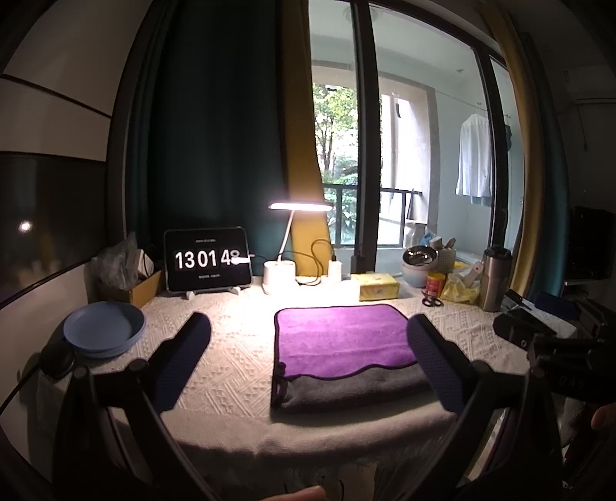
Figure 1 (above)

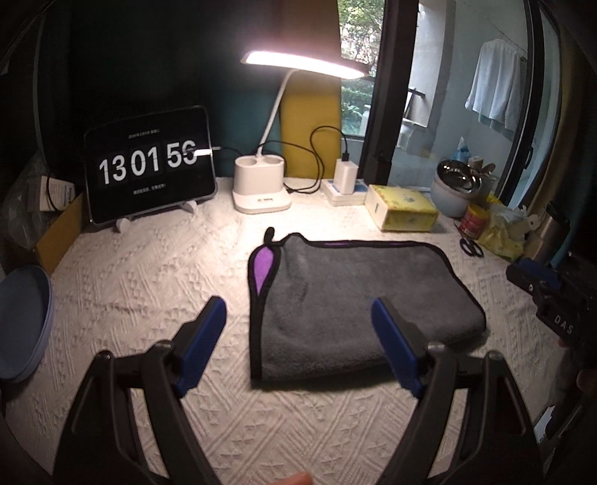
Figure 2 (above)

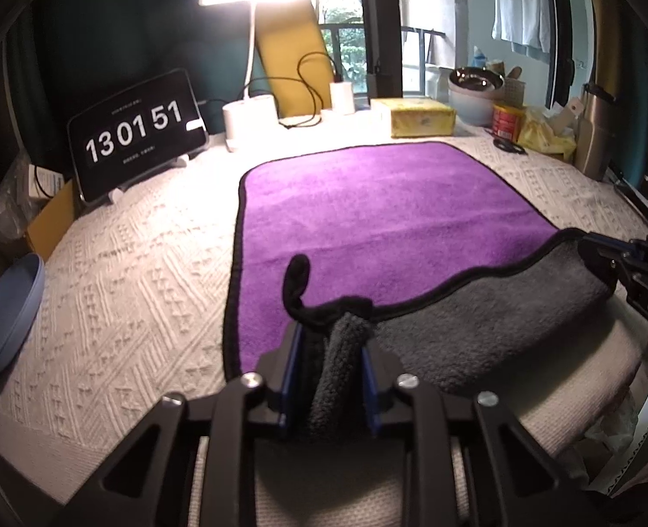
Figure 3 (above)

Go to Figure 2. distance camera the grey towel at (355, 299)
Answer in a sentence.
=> The camera sees the grey towel at (355, 299) at a depth of 25.5 cm.
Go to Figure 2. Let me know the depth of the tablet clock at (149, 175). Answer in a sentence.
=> The camera sees the tablet clock at (149, 175) at a depth of 32.9 cm.
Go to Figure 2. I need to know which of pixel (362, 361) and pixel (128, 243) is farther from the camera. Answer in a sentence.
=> Checking pixel (362, 361) against pixel (128, 243), the farther from the camera turns out to be pixel (128, 243).
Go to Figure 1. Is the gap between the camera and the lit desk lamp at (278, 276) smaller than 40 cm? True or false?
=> False.
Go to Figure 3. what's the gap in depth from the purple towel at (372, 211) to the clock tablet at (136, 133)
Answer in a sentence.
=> Along the viewing axis, the clock tablet at (136, 133) lies beyond the purple towel at (372, 211) by 10.6 cm.
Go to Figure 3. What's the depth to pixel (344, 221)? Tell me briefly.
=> The camera sees pixel (344, 221) at a depth of 21.5 cm.
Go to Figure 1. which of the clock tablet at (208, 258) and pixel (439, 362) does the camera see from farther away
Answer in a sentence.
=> In terms of distance to the camera, between the clock tablet at (208, 258) and pixel (439, 362) the larger belongs to the clock tablet at (208, 258).
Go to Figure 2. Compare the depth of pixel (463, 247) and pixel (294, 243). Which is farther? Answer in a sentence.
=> Between pixel (463, 247) and pixel (294, 243), the greater distance from the camera belongs to pixel (463, 247).
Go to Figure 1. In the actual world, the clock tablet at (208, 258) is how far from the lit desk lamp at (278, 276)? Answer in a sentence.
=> distance from the clock tablet at (208, 258) to the lit desk lamp at (278, 276) is roughly 21.2 cm
